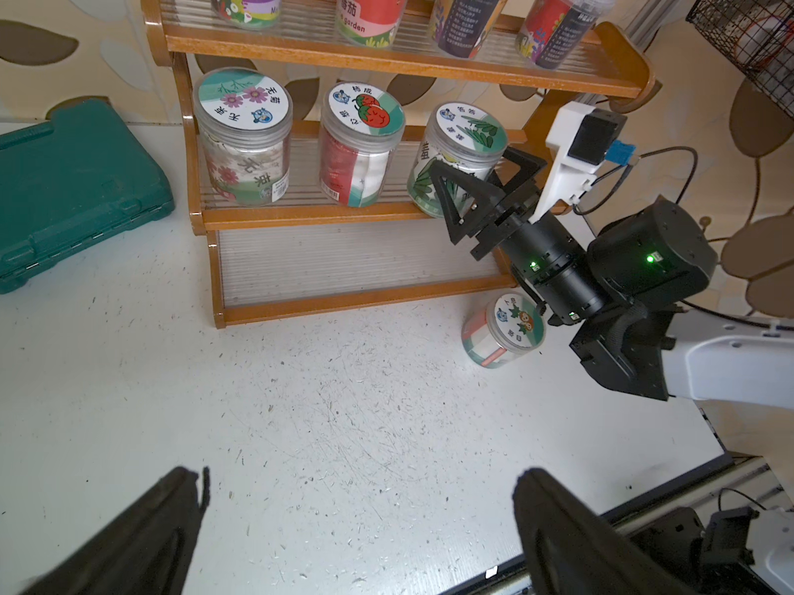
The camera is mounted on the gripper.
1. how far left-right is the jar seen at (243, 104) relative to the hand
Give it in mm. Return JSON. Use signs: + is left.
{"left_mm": 100}
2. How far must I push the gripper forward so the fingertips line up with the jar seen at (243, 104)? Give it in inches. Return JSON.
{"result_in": 10.4}
